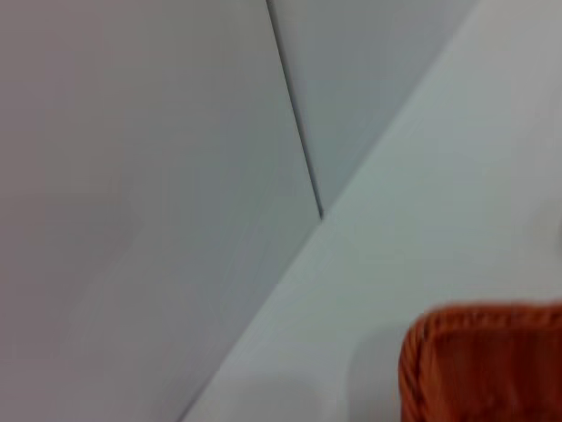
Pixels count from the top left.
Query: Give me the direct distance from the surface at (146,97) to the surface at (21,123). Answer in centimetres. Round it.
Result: 6 cm
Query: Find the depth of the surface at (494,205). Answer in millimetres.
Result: 434 mm
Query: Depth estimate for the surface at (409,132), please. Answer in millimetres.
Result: 486 mm
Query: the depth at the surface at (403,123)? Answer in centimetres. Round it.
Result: 49 cm
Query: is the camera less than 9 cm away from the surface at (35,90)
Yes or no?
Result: no
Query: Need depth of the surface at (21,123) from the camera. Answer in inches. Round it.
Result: 8 in
